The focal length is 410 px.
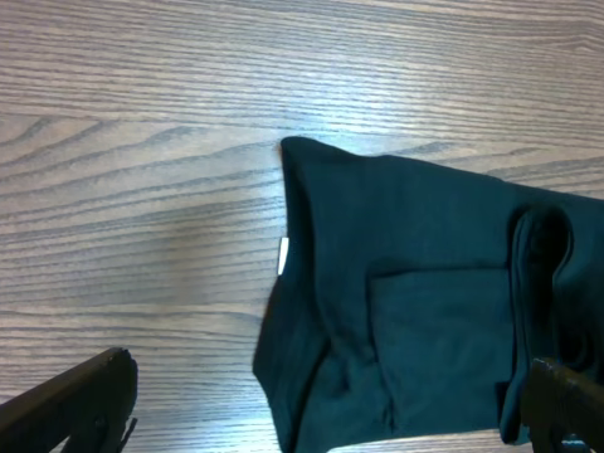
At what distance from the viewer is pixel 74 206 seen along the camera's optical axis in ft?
0.893

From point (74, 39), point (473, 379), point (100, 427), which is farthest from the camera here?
point (473, 379)

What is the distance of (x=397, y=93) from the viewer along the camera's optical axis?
29.2 centimetres

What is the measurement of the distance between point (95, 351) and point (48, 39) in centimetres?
20.1

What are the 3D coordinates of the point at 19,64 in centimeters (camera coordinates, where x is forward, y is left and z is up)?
(26.5, 17.4, 10.0)

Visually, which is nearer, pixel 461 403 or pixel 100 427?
pixel 100 427

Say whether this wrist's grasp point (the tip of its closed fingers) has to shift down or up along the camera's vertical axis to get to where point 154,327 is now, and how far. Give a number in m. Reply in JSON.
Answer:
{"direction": "down", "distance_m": 0.034}

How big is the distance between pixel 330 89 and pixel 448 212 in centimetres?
12.1

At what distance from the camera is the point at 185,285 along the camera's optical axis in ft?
0.925

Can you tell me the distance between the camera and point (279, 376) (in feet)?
0.943

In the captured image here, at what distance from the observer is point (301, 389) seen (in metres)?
0.283

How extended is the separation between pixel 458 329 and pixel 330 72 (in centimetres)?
20.6

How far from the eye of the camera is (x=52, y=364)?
10.84 inches

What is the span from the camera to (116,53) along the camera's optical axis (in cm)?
27.0

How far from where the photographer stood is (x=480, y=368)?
0.962 feet

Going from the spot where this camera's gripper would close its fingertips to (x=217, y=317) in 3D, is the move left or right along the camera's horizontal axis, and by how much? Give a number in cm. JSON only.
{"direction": "left", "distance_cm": 6.4}

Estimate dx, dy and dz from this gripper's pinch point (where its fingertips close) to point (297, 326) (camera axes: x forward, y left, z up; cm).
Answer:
(19.1, 0.9, -3.6)

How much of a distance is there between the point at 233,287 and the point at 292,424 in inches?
4.14

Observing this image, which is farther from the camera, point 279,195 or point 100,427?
point 279,195

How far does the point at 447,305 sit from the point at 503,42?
8.03 inches

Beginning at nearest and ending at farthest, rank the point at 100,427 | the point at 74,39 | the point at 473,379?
1. the point at 100,427
2. the point at 74,39
3. the point at 473,379

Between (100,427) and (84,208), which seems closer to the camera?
(100,427)

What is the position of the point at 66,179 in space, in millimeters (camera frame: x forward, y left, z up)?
(271, 150, 30)

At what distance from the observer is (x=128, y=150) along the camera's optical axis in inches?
10.79

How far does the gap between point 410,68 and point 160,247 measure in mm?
216

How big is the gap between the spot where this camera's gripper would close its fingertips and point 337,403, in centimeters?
20.6

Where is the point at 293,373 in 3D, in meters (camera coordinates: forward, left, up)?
(0.284, 0.005, -0.102)
